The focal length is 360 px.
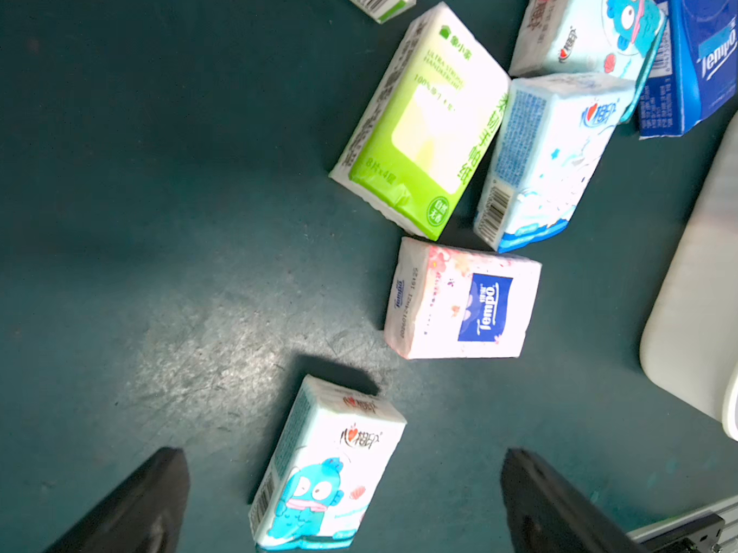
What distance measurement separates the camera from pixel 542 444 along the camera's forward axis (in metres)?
0.28

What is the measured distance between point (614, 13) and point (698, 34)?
6.4 centimetres

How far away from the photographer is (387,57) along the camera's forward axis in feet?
0.52

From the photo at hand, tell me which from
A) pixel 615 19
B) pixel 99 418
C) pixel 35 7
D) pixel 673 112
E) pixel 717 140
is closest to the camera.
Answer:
pixel 35 7

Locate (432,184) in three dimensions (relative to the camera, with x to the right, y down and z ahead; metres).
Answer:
(0.026, -0.036, 0.152)

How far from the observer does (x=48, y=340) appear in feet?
0.42

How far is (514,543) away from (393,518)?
0.16m

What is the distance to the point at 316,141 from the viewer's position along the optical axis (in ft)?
0.50

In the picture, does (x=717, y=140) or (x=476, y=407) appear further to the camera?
(x=717, y=140)

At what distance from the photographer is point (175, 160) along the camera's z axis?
132mm

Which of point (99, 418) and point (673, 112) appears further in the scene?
point (673, 112)

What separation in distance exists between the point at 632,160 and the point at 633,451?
0.24m

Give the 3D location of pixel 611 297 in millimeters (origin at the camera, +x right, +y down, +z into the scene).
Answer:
(169, 14, 268)

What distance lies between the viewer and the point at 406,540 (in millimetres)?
242

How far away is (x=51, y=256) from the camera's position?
0.12 meters

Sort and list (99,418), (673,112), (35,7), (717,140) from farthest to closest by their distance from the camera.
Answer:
(717,140), (673,112), (99,418), (35,7)

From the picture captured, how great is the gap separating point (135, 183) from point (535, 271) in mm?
183

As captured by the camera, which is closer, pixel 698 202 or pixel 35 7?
pixel 35 7

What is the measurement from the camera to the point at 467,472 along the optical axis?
0.823ft

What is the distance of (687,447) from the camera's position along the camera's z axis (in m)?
0.38

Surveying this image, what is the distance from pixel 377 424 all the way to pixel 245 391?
0.209ft

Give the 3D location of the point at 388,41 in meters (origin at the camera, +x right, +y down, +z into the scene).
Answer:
(0.008, -0.095, 0.156)

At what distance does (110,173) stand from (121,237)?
0.02 m
